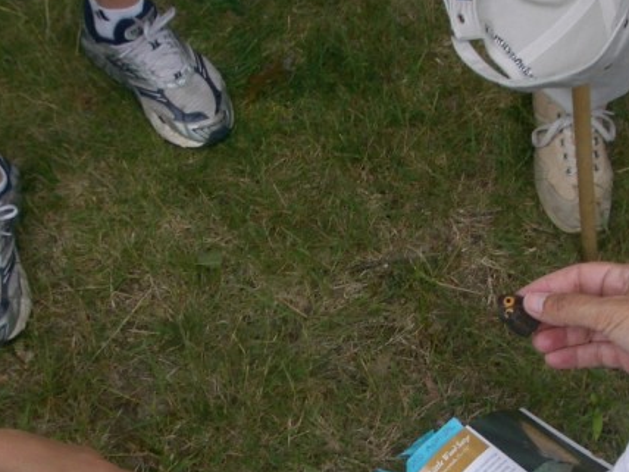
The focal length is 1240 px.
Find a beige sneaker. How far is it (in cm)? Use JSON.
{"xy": [565, 166], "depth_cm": 148.4}
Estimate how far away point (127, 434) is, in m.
1.456
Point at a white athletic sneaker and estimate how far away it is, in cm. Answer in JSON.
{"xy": [3, 266], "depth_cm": 145.3}
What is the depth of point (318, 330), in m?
1.491
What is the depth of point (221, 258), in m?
1.524
